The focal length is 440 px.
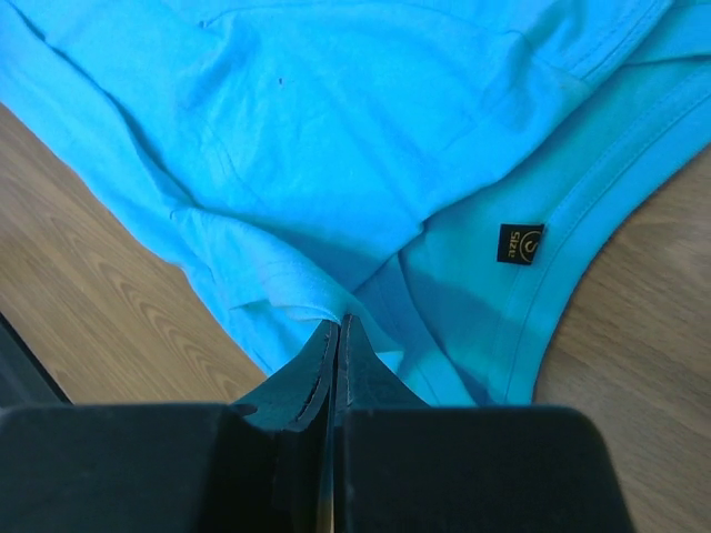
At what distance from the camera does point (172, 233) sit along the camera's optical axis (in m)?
0.302

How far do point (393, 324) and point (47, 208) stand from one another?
1.276 ft

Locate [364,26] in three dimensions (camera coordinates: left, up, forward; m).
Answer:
(-0.003, 0.113, 0.203)

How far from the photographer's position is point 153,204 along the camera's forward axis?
1.012ft

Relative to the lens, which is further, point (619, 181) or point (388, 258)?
point (388, 258)

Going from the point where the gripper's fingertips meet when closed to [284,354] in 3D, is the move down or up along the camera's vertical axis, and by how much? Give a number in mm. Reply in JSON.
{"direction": "down", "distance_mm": 32}

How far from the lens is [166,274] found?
33.5 cm

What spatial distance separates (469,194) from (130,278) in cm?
29.9

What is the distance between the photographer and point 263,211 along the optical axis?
0.854 feet

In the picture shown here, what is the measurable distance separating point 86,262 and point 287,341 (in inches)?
9.88

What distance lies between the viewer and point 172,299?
0.335 metres

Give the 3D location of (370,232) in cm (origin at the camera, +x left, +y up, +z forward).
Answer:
(-0.6, 1.9, 22.2)

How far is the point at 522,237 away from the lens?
0.583 ft

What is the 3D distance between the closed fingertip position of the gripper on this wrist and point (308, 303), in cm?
3.1

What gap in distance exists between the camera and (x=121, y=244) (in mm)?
362

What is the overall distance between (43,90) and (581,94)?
16.94 inches

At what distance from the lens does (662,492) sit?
0.576 ft

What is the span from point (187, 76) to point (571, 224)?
9.21 inches

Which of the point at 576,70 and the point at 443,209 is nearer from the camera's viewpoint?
the point at 576,70

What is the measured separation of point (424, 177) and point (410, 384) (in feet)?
0.339

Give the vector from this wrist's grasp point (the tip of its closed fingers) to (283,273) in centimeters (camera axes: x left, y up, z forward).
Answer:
(2.9, 1.7, 5.2)

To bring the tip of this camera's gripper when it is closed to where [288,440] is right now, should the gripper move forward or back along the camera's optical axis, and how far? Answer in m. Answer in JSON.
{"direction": "back", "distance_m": 0.106}

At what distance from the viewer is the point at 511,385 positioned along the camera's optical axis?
0.647 ft

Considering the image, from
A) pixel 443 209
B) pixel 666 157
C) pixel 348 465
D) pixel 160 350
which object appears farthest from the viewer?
pixel 160 350

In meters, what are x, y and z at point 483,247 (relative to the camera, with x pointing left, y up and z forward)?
(-0.056, 0.010, 0.194)

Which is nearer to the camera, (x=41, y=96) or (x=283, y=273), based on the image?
(x=283, y=273)

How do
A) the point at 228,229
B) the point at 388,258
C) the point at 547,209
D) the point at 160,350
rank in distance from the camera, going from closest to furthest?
the point at 547,209 → the point at 388,258 → the point at 228,229 → the point at 160,350
